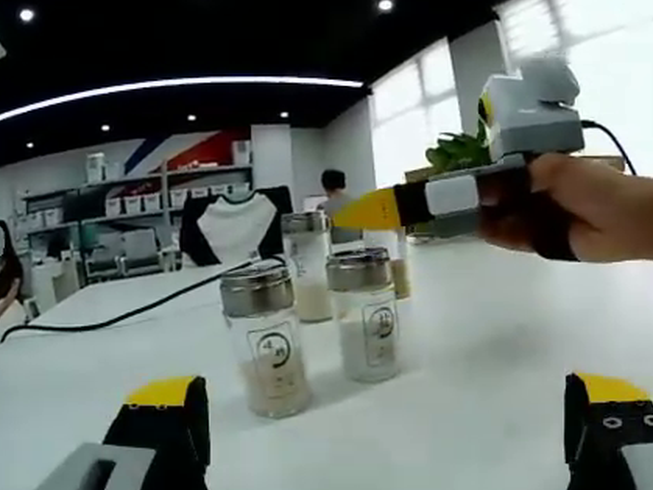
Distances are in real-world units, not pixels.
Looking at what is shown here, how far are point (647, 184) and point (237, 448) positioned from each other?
0.922ft

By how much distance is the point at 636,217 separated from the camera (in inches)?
4.99

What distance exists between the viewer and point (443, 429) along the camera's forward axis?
5.53 inches

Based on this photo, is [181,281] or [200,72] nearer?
[181,281]

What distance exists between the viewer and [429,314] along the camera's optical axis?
0.325 metres

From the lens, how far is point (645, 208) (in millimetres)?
121

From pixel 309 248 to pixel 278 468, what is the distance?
237mm

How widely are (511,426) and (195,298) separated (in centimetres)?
52.3

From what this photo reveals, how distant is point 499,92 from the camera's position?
17.2 cm

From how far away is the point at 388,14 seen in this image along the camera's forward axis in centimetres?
279.1

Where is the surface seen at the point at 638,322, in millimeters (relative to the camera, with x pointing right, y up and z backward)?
(254, -69, -174)

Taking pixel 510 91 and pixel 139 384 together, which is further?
pixel 139 384

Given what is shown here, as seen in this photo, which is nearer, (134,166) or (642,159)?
(642,159)

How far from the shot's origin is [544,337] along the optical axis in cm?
20.8

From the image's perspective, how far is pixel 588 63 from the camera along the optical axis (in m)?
1.511

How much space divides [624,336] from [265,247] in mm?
1085

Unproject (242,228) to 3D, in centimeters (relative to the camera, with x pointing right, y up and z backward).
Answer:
(-31.1, 5.8, -118.0)
